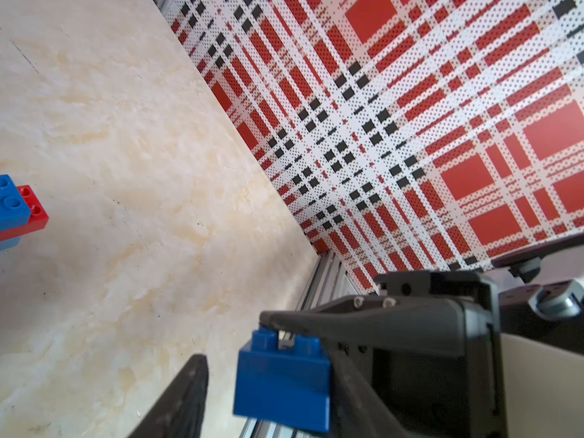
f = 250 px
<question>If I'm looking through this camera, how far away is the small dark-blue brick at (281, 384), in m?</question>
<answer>0.089 m</answer>
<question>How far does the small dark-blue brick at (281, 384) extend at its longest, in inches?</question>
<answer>1.3 in</answer>
